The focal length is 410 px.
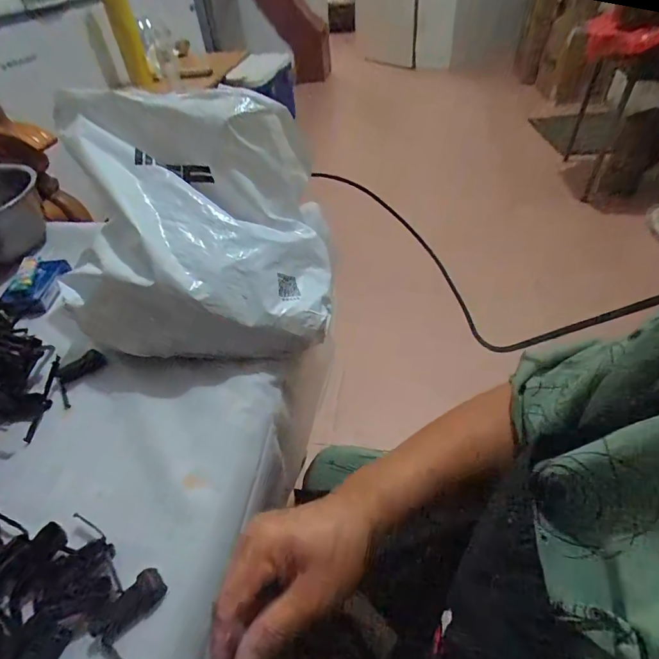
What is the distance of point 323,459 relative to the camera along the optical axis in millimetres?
501

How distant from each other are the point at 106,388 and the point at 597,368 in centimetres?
44.2

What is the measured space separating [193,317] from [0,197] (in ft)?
1.551

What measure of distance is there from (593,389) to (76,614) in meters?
0.372

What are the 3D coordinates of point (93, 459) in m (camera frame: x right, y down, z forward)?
(-0.219, 0.121, 0.377)

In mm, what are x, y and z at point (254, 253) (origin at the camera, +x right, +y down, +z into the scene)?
(-80, -80, 429)

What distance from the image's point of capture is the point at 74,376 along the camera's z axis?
0.440 meters

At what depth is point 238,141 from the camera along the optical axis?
0.458m

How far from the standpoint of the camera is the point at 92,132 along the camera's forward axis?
1.456 feet

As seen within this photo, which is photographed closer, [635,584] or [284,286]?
[635,584]

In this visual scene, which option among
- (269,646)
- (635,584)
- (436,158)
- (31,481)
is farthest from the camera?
(436,158)

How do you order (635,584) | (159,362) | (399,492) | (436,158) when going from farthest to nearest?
(436,158)
(159,362)
(399,492)
(635,584)

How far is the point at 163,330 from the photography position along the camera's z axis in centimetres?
41.1

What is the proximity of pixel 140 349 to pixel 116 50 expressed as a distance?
1.875 meters

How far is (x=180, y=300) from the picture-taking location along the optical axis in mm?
394

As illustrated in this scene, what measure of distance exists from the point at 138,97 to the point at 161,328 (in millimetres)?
280

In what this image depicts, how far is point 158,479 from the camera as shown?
1.182 feet

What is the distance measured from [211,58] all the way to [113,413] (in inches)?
102.80

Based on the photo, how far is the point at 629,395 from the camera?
221mm

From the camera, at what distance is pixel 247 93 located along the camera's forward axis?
462 mm

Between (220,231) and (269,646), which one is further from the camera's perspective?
(220,231)

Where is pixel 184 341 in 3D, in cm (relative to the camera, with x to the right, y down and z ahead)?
(-15.0, 1.2, 42.1)

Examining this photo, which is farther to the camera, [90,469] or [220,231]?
[220,231]
